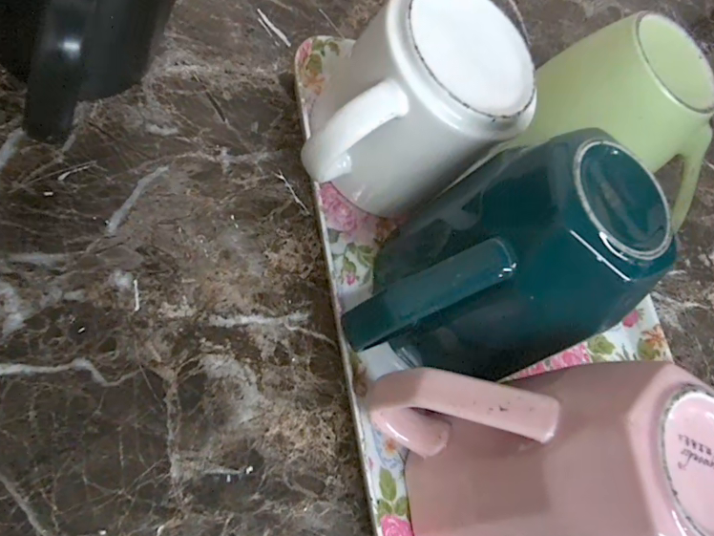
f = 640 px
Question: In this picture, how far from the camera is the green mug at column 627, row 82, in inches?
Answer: It's 12.0in away.

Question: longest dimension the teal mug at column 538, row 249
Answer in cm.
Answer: Approximately 12.9cm.

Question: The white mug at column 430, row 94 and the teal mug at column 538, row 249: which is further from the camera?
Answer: the white mug

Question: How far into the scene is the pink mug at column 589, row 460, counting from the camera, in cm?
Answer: Looks like 20.3cm.

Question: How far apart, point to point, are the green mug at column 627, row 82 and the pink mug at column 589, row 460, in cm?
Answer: Roughly 17.9cm in a straight line.

